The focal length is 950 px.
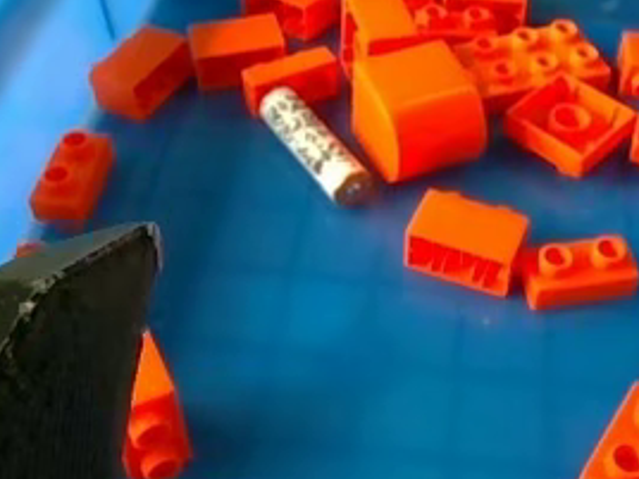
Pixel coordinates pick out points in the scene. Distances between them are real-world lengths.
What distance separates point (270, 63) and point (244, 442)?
0.126 metres

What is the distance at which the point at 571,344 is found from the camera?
0.239 metres

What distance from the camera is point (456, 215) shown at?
0.253 m

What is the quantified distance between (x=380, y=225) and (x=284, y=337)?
0.151 ft

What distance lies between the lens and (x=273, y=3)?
32.6cm

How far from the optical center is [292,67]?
29.5 cm

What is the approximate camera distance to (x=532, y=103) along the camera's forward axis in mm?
287

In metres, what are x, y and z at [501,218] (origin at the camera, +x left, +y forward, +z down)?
(-0.049, 0.251, -0.006)

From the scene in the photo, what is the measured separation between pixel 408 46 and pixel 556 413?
4.74 inches

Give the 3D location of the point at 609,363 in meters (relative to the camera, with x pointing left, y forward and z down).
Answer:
(-0.073, 0.235, 0.031)

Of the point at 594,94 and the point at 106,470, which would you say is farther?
the point at 594,94

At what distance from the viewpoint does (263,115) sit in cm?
29.1

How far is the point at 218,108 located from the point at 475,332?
116 mm

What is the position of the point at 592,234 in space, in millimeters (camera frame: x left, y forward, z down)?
(-77, 263, -1)

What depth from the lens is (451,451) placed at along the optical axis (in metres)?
0.221

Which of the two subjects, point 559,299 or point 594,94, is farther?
point 594,94

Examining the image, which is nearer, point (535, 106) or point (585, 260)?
point (585, 260)

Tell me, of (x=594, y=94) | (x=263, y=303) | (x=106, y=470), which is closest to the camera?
(x=106, y=470)

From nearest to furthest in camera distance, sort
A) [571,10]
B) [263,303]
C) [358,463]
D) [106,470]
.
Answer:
[106,470] < [358,463] < [263,303] < [571,10]

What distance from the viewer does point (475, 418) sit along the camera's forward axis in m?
0.227

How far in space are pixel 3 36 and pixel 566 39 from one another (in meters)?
0.176

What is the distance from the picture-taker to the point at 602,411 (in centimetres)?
22.6

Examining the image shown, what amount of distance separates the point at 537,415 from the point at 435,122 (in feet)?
0.283
